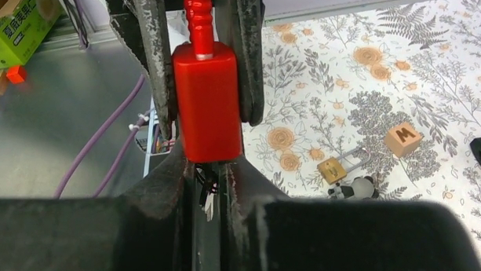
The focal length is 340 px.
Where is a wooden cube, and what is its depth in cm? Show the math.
Pixel: (402, 138)
Opposite edges: (391, 150), (414, 128)
Apparent size = sqrt((414 - 391)^2 + (150 - 128)^2) = 32 px
Actual size: about 4.1 cm
Distance from the camera = focal length * actual size / apparent size = 340 * 4.1 / 32 = 43.6 cm
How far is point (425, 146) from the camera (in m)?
0.45
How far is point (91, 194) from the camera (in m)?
0.50
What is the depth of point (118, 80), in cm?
64.4
